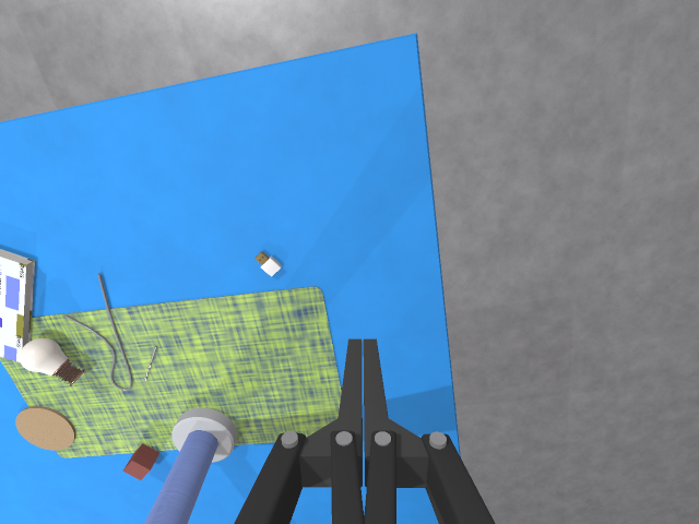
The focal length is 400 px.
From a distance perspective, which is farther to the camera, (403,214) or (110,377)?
(110,377)

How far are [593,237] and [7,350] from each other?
4.498ft

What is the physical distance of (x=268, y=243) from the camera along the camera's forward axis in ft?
1.528

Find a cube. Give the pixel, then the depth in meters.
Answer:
(141, 462), 0.586 meters

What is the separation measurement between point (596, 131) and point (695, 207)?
15.36 inches

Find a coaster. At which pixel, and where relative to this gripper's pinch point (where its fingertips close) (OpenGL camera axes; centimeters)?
(46,428), offset (-45.6, -21.2, -43.3)

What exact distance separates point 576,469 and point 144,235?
182.9 cm

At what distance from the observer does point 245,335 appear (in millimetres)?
518

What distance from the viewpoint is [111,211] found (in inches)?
17.95

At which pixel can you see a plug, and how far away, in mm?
(268, 263), 468 mm

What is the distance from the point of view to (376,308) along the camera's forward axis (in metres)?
0.497

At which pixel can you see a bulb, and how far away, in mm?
(49, 360), 506 mm

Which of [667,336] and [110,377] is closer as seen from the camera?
[110,377]

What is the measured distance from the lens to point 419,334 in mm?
510

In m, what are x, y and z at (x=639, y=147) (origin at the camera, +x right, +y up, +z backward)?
(0.788, 0.310, -1.088)

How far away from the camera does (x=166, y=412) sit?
0.579 m

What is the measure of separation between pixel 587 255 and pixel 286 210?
1111 millimetres

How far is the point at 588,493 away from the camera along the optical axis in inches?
65.19

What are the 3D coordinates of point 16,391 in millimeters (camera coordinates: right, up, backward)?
(-477, -186, -574)

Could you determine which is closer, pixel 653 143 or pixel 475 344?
pixel 653 143

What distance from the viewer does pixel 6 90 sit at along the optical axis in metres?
1.083
